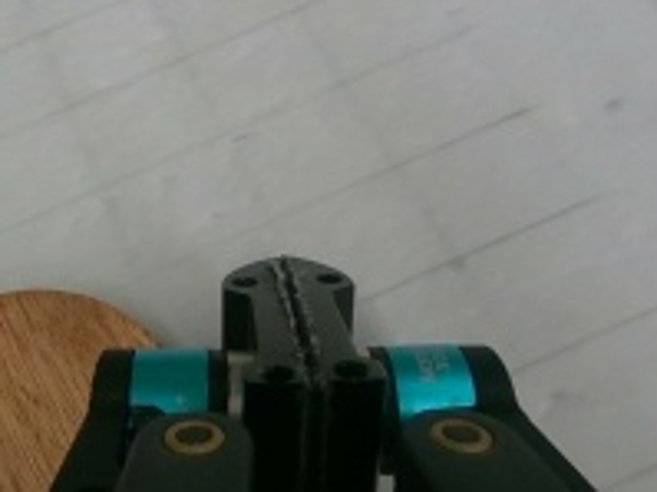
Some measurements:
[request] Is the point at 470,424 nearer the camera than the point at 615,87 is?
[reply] Yes
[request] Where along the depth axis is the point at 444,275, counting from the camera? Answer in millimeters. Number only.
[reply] 118
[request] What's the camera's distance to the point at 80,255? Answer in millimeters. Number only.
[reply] 118
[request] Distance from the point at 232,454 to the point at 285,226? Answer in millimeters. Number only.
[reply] 63
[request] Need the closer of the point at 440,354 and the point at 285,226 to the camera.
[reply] point at 440,354
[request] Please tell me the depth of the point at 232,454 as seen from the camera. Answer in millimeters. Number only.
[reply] 62
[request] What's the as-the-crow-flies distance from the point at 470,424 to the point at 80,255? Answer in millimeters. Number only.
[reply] 76
